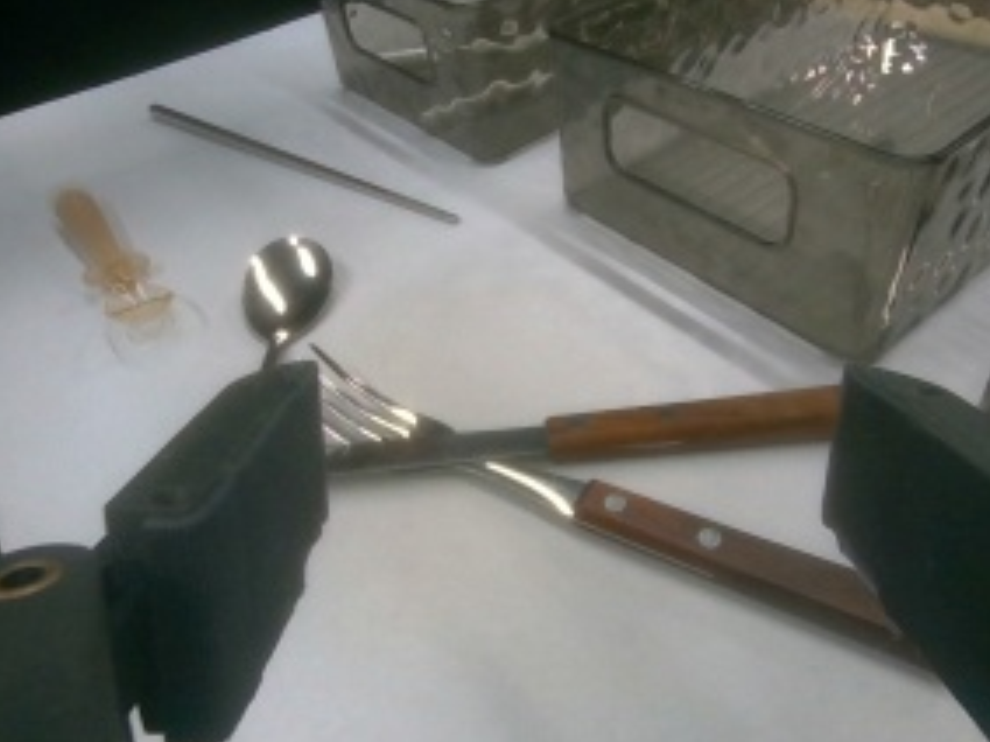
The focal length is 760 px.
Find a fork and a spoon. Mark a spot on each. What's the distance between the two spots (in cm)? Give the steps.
Fork: pixel (732, 558), depth: about 19.2 cm
Spoon: pixel (288, 278), depth: about 30.0 cm
Offset across the image: about 16.5 cm
Depth offset = 30.0 - 19.2 = 10.8 cm
Straight-line distance = sqrt(offset across the image^2 + depth offset^2) = sqrt(16.5^2 + 10.8^2) = 19.7 cm
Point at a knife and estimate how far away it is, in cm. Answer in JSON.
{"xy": [792, 414], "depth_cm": 22.4}
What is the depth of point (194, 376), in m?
0.280
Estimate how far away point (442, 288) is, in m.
0.302
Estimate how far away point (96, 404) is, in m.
0.275
